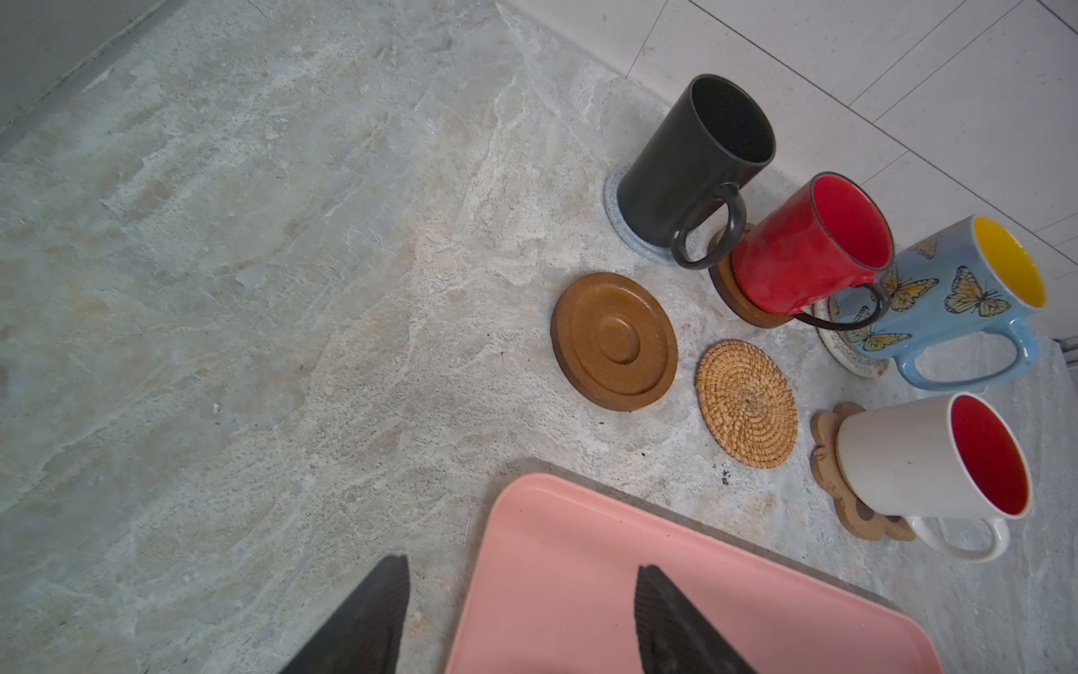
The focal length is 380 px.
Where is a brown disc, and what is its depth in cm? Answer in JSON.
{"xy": [612, 331], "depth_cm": 30.9}
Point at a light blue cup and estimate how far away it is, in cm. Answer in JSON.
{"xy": [963, 284], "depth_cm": 30.8}
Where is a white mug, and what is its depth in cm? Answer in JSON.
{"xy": [930, 457], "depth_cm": 27.7}
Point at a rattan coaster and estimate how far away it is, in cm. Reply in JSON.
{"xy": [743, 389], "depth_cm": 33.7}
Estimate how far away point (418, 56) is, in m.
0.35
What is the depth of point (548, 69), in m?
0.40
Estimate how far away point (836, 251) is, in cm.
29.1
